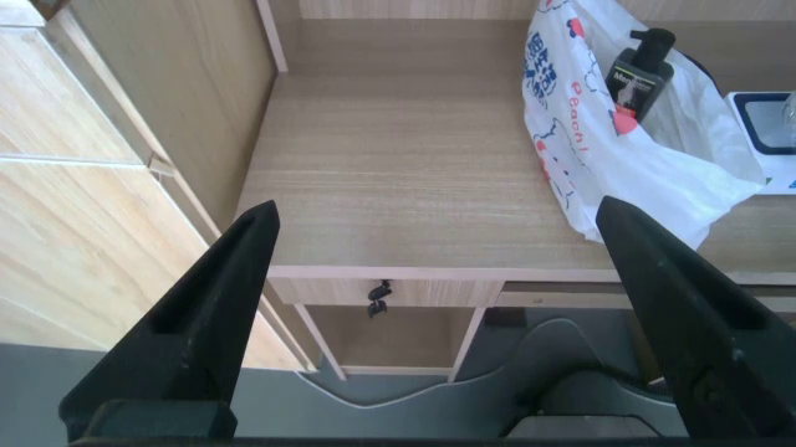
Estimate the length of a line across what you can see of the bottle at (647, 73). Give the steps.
True span ≈ 5.9 cm
Edges: (618, 57), (665, 84)
Span in pixels = √((665 - 618)² + (84 - 57)²) = 54 px
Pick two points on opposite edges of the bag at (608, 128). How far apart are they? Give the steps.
True span ≈ 22.1 cm
Edges: (541, 162), (709, 78)
Span in pixels = √((709 - 541)² + (162 - 78)²) = 188 px
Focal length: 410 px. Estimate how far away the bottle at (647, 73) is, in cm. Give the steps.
Depth = focal length × true span / span in pixels = 410 × 5.9 / 54 = 44.8 cm
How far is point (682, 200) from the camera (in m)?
0.359
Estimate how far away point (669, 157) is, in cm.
34.9
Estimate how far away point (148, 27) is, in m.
0.343
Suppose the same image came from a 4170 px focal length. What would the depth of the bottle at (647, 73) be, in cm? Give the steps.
Depth = focal length × true span / span in pixels = 4170 × 5.9 / 54 = 455.6 cm
